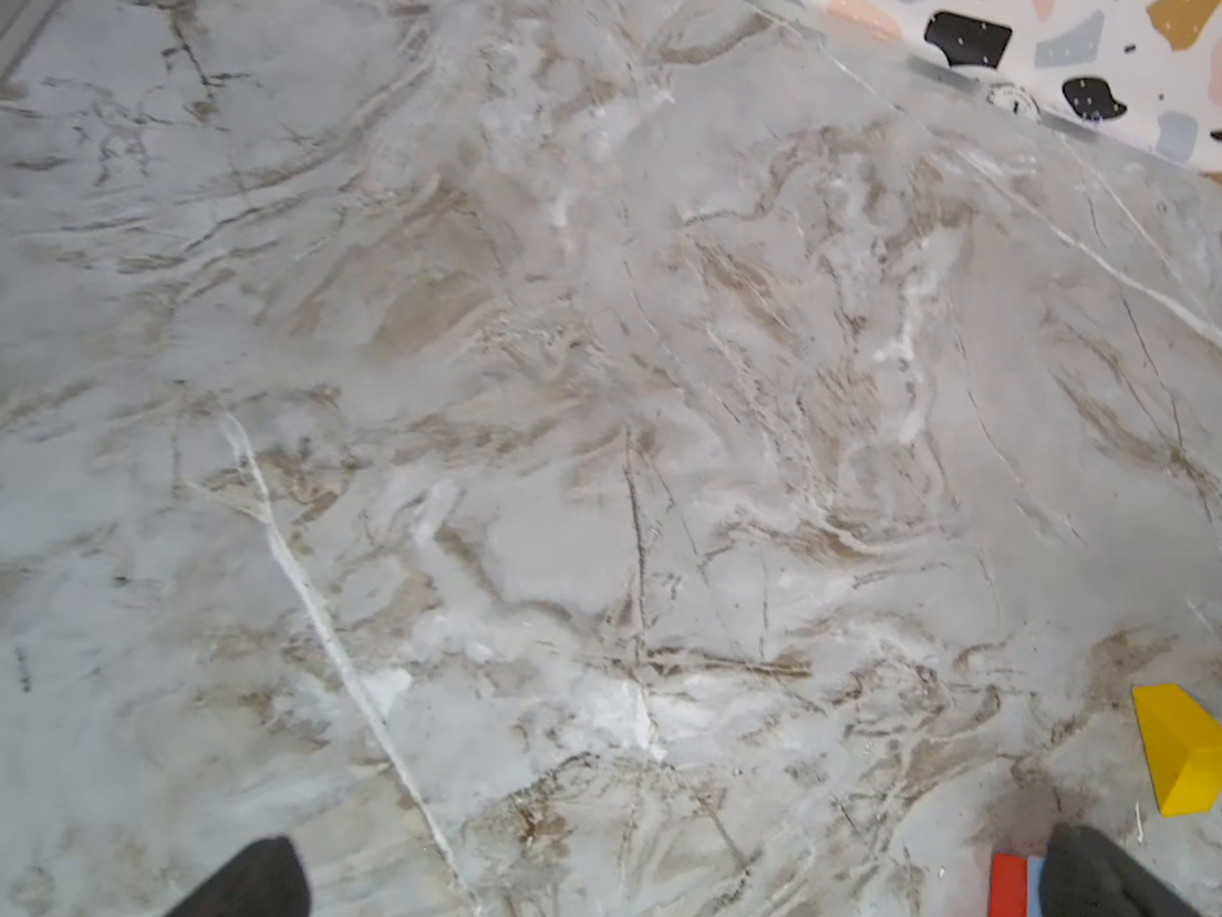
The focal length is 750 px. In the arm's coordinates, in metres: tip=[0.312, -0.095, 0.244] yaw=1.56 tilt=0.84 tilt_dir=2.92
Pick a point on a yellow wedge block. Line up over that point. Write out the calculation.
Yellow wedge block: at (1183, 748)
Going straight down, the gripper lands at: (546, 793)
Gap right in the picture ≈ 0.299 m
Gap up in the picture ≈ 0.014 m
Picture right, in the arm's axes = (cos(yaw), sin(yaw)) = (cos(1.56), sin(1.56)) = (0.011, 1.000)
Picture up, in the arm's axes = (-sin(yaw), cos(yaw)) = (-1.000, 0.011)
Move = gap right × picture right + gap up × picture up = 0.299 × (0.011, 1.000) + 0.014 × (-1.000, 0.011) = (-0.011, 0.299) m
Target = tip + move = (0.312, -0.095) + (-0.011, 0.299) = (0.301, 0.204) m
Distance to move = √((-0.011)² + 0.299²) = 0.299 m
Lined up before moving (within 0.02 m)? 0.299 ≥ 0.02, so no
